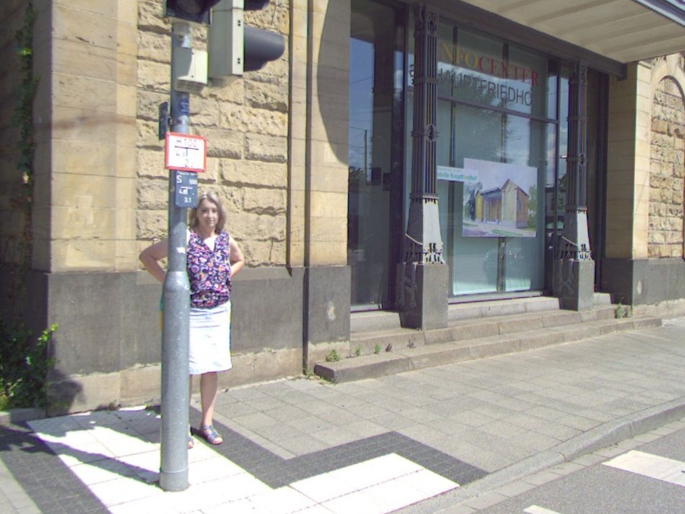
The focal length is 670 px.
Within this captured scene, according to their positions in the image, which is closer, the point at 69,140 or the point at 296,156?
the point at 69,140

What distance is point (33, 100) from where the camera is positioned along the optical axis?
5224 mm

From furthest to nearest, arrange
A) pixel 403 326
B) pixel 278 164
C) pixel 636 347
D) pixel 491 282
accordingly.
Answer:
pixel 491 282
pixel 636 347
pixel 403 326
pixel 278 164

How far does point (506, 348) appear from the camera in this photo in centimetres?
803

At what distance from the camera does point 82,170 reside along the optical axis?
16.5ft

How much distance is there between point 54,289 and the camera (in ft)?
16.2

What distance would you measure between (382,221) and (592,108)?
488 centimetres

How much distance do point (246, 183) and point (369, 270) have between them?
322 centimetres

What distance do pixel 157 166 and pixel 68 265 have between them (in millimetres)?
1075

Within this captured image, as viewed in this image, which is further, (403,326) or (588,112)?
(588,112)

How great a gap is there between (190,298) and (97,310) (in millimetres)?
1600

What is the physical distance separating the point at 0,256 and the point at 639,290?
9254 mm

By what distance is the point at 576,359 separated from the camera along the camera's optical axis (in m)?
7.75

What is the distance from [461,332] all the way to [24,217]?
15.8ft

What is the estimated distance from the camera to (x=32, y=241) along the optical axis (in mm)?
5233

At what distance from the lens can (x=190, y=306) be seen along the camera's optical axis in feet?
14.7

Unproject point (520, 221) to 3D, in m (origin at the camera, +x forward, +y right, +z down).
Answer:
(9.69, 2.57, -0.49)

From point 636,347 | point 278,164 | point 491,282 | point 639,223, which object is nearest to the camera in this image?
point 278,164

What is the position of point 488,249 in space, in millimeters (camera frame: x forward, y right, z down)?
(9594, 2094, -104)

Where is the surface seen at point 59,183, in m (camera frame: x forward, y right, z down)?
(4.94, -2.08, -0.52)

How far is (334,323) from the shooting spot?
661 centimetres

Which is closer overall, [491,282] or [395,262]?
[395,262]

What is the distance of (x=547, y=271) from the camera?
10476 millimetres
